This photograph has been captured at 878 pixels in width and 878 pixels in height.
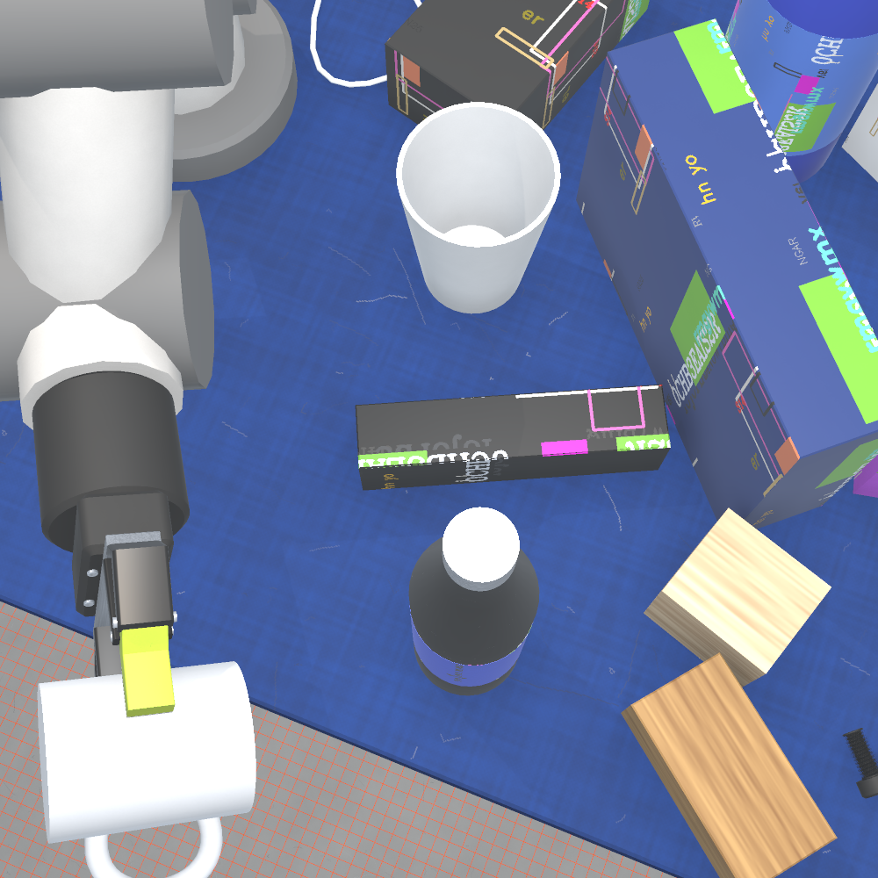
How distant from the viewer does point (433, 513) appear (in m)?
0.73

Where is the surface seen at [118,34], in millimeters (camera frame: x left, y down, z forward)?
(129, -163, 509)

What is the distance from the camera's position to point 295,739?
53.89 inches

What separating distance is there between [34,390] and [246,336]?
0.559 ft

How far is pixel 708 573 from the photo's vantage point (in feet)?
2.17

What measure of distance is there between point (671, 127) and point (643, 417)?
0.16 metres

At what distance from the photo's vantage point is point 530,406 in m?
0.71

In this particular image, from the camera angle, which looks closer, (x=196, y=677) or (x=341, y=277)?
(x=196, y=677)

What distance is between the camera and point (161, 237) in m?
0.64

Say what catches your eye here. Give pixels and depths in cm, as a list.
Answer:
- mug [146,761]: 52.9 cm
- cup [477,199]: 76.5 cm

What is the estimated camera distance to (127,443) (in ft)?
1.98

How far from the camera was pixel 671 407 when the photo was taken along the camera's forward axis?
0.75 meters

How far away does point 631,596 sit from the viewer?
2.359 feet

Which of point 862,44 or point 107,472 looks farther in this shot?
point 862,44

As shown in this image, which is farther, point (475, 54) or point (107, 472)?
point (475, 54)

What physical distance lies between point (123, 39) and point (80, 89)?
0.134 ft

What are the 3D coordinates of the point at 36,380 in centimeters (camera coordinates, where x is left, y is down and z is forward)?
(19.8, -2.9, 62.0)

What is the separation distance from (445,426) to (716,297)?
0.557 ft
